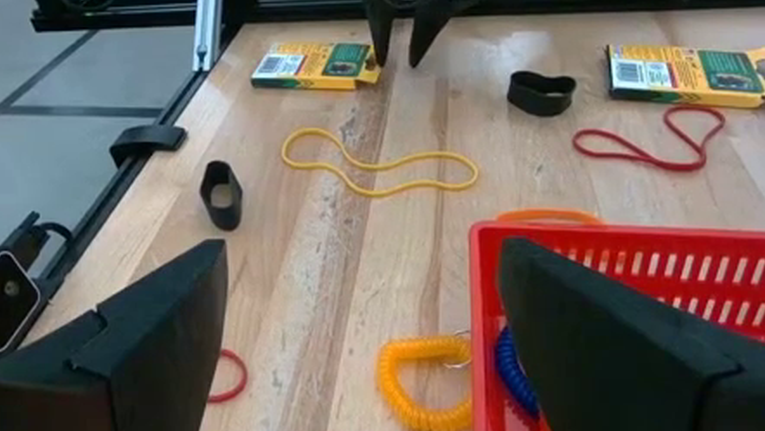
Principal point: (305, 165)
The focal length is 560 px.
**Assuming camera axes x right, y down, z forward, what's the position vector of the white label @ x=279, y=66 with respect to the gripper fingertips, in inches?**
(-1.4, -4.4, 16.6)

